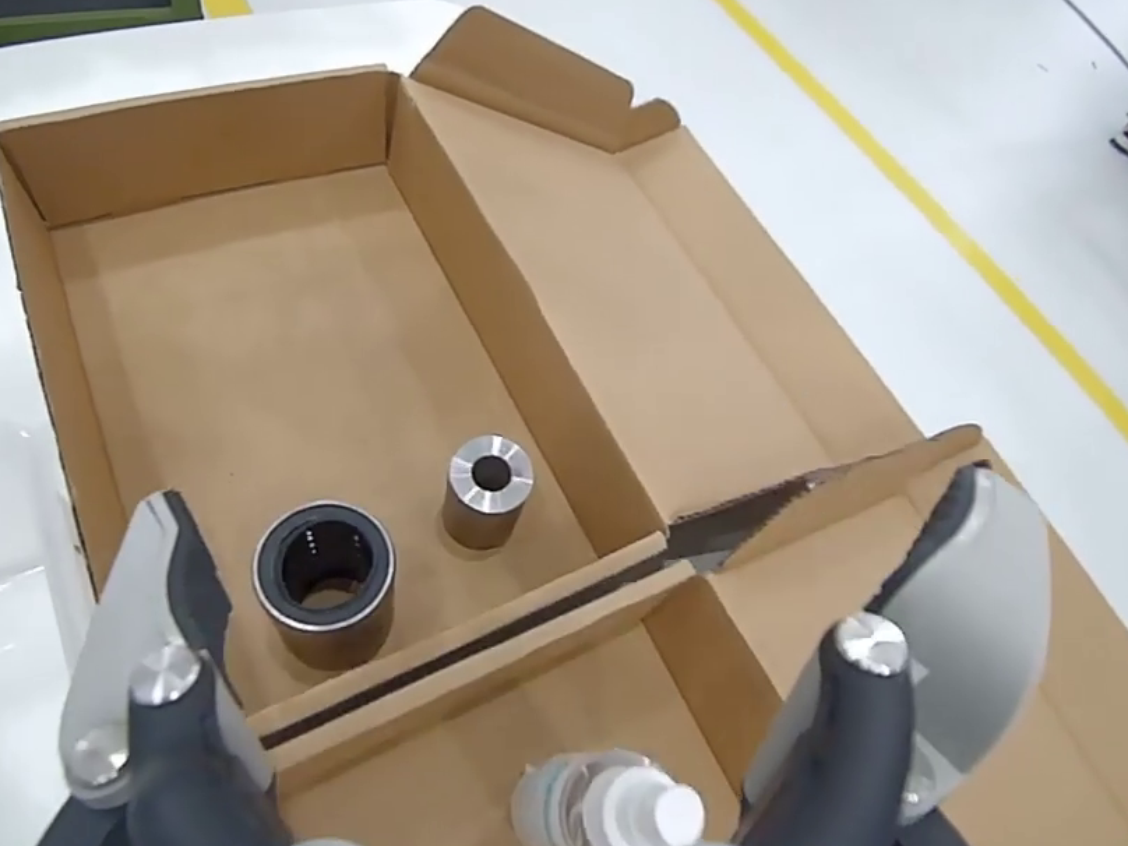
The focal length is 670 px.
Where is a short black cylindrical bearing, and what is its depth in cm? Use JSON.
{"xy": [324, 566], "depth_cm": 27.6}
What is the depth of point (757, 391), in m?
0.425
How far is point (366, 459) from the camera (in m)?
0.347
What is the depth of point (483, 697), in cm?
29.9
